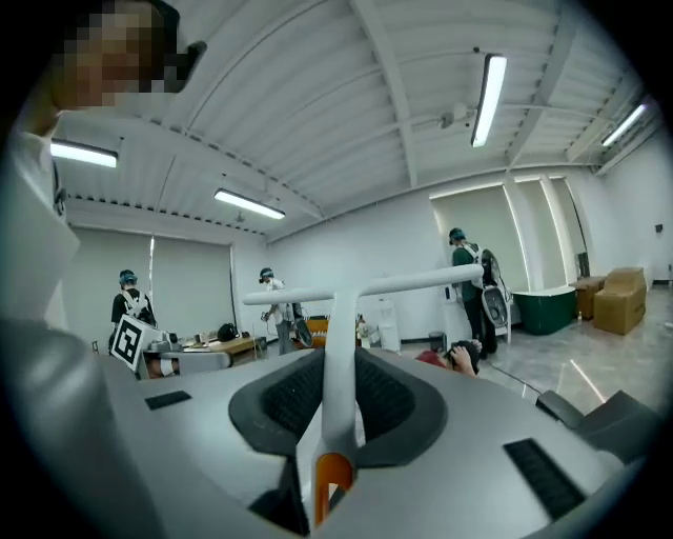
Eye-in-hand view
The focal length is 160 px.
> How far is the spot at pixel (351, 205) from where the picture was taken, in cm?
Roughly 304.5 cm from the viewpoint.
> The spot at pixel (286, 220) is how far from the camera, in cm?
Estimated at 361.5 cm.
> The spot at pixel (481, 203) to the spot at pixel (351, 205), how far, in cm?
They're about 249.3 cm apart.
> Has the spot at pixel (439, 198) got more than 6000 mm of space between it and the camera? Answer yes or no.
No
